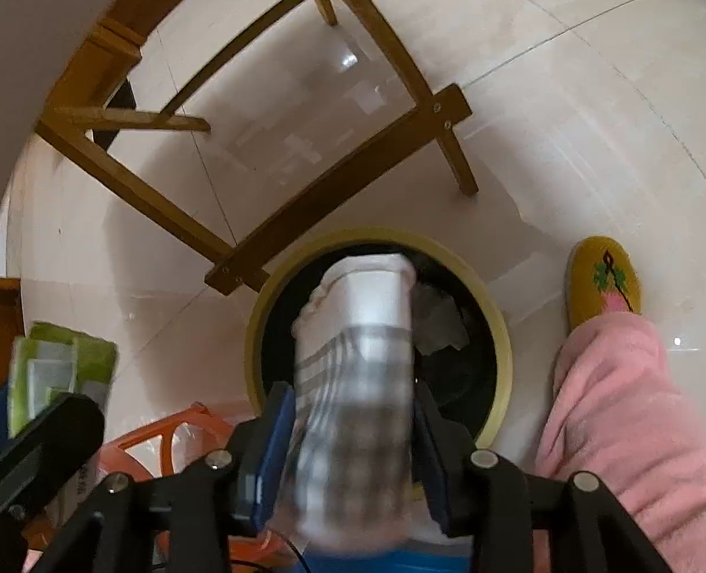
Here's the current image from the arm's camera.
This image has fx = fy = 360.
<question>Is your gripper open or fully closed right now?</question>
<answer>Your gripper is open, with its jaws apart on either side of the checked item.</answer>
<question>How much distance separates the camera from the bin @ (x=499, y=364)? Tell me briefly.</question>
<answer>It's roughly 9.2 in from the lens.</answer>
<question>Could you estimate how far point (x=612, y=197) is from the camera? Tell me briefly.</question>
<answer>It's about 15.8 in away.</answer>
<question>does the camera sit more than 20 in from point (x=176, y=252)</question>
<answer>Yep</answer>
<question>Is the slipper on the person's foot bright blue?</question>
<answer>No, the slipper is mustard yellow.</answer>
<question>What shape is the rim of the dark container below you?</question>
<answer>The rim is round.</answer>
